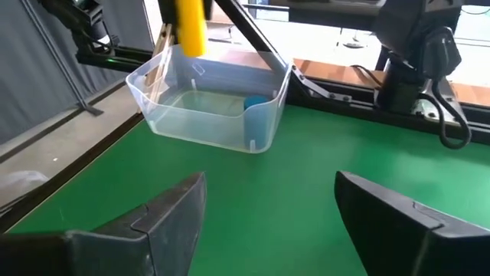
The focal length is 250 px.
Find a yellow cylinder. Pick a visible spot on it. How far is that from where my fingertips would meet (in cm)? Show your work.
Where the fingertips would meet: at (274, 182), depth ≈ 10.9 cm
Yellow cylinder: at (191, 30), depth ≈ 25.6 cm
Ahead = object depth − fingertip depth = 25.6 − 10.9 = 14.7 cm
Right of the fingertips ≈ -7.1 cm
Down from the fingertips ≈ -13.1 cm
Straight-line distance = √(ahead² + right² + down²) = √(14.7² + (-7.1)² + (-13.1)²) = 20.9 cm
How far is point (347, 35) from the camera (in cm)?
265.6
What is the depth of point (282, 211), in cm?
25.7
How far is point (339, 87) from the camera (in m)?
0.408
